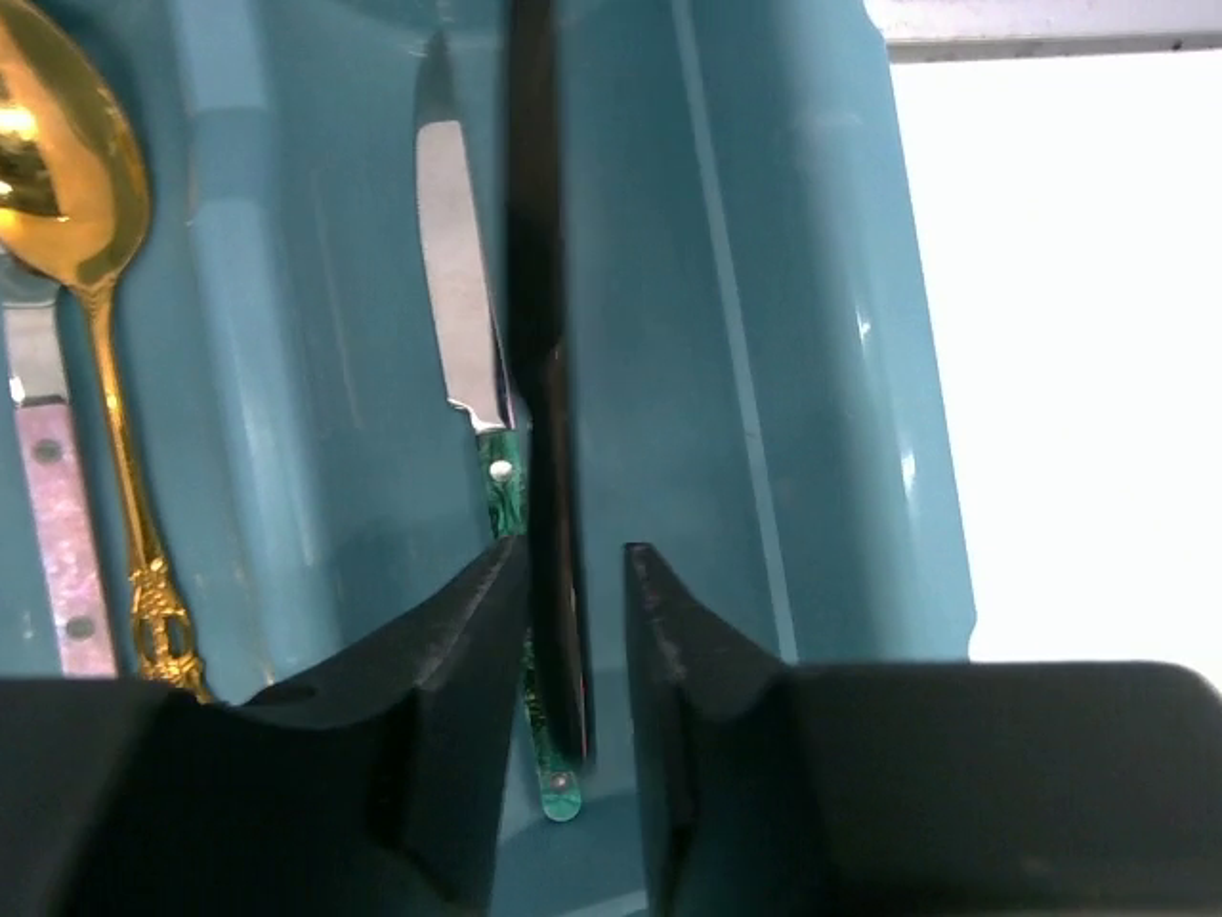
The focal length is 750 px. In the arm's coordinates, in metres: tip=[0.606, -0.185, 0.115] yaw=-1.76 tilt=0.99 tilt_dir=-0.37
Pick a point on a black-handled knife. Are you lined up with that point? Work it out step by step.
Black-handled knife: pixel (558, 633)
Where the gripper would land if lowered straight down: (519, 547)
Error right in the image ≈ 0.011 m
Error up in the image ≈ -0.025 m
Image right, in the arm's axes = (cos(yaw), sin(yaw)) = (cos(-1.76), sin(-1.76)) = (-0.188, -0.982)
Image up, in the arm's axes = (-sin(yaw), cos(yaw)) = (0.982, -0.188)
Move = error right × image right + error up × image up = 0.011 × (-0.188, -0.982) + (-0.025) × (0.982, -0.188) = (-0.027, -0.006) m
Target = tip + move = (0.606, -0.185) + (-0.027, -0.006) = (0.579, -0.191) m
Distance to move = √((-0.027)² + (-0.006)²) = 0.028 m
Lined up (within 0.02 m)? 0.028 ≥ 0.02, so no
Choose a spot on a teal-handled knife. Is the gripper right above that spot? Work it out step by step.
Teal-handled knife: pixel (461, 268)
Where the gripper would land if lowered straight down: (519, 547)
Error right in the image ≈ -0.019 m
Error up in the image ≈ 0.079 m
Image right, in the arm's axes = (cos(yaw), sin(yaw)) = (cos(-1.76), sin(-1.76)) = (-0.188, -0.982)
Image up, in the arm's axes = (-sin(yaw), cos(yaw)) = (0.982, -0.188)
Move = error right × image right + error up × image up = -0.019 × (-0.188, -0.982) + 0.079 × (0.982, -0.188) = (0.081, 0.004) m
Target = tip + move = (0.606, -0.185) + (0.081, 0.004) = (0.687, -0.181) m
Distance to move = √(0.081² + 0.004²) = 0.081 m
Lined up (within 0.02 m)? 0.081 ≥ 0.02, so no
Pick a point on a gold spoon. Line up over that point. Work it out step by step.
Gold spoon: pixel (67, 172)
Where the gripper would land if lowered straight down: (519, 547)
Error right in the image ≈ -0.112 m
Error up in the image ≈ 0.086 m
Image right, in the arm's axes = (cos(yaw), sin(yaw)) = (cos(-1.76), sin(-1.76)) = (-0.188, -0.982)
Image up, in the arm's axes = (-sin(yaw), cos(yaw)) = (0.982, -0.188)
Move = error right × image right + error up × image up = -0.112 × (-0.188, -0.982) + 0.086 × (0.982, -0.188) = (0.106, 0.094) m
Target = tip + move = (0.606, -0.185) + (0.106, 0.094) = (0.712, -0.091) m
Distance to move = √(0.106² + 0.094²) = 0.142 m
Already lined up (within 0.02 m)? 0.142 ≥ 0.02, so no
